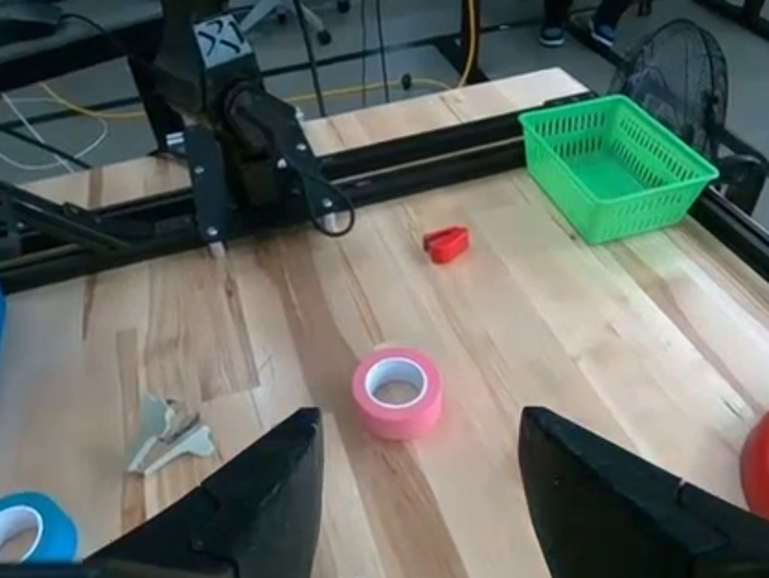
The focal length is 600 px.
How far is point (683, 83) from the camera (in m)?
1.56
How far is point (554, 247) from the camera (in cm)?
52.7
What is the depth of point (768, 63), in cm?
250.8
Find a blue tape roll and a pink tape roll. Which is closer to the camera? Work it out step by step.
Blue tape roll: at (24, 510), depth ≈ 36.2 cm
Pink tape roll: at (392, 365), depth ≈ 42.3 cm
Comparison: 36.2 < 42.3
Closer: blue tape roll
